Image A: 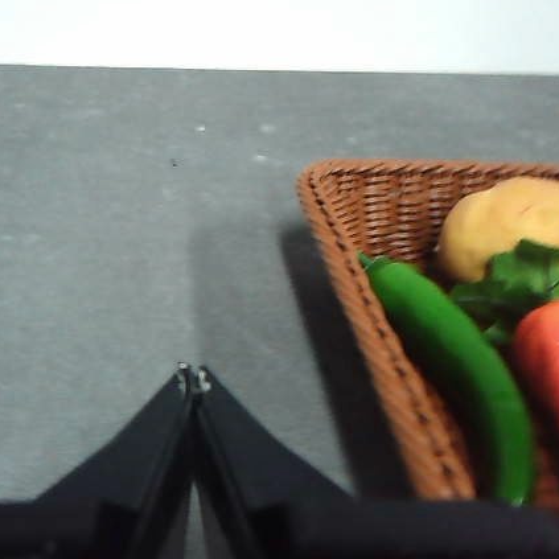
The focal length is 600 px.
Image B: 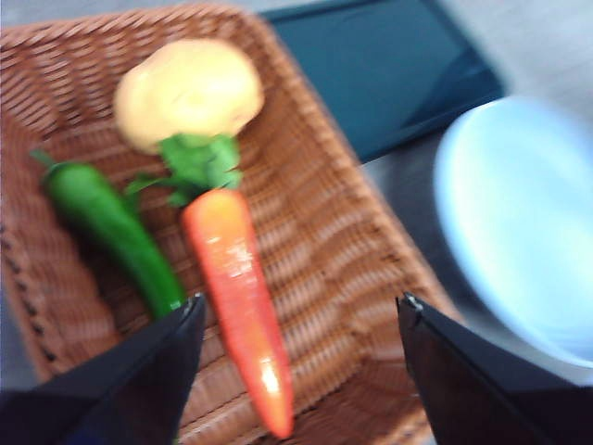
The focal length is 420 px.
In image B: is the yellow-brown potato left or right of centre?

left

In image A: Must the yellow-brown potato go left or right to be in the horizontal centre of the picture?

left

